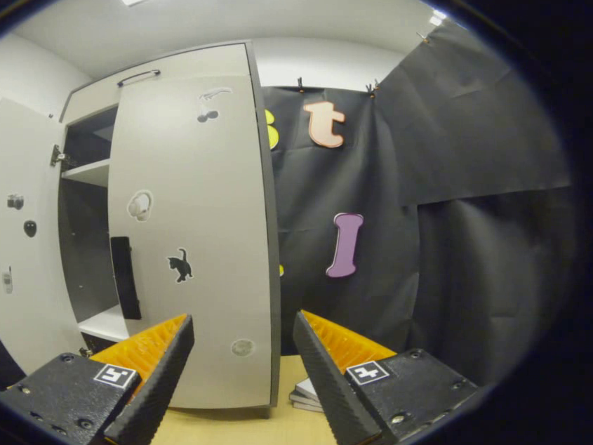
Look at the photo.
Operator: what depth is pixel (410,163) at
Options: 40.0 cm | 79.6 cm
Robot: 79.6 cm
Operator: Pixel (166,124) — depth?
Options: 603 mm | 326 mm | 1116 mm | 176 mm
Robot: 326 mm
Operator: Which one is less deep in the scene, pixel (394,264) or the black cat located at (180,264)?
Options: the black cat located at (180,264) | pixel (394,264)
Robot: the black cat located at (180,264)
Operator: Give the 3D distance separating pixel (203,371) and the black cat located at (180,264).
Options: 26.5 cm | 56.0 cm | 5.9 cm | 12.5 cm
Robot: 26.5 cm
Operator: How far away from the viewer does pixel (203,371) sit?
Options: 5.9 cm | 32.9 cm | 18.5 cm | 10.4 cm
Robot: 32.9 cm
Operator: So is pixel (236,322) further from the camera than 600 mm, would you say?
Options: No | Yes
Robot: No
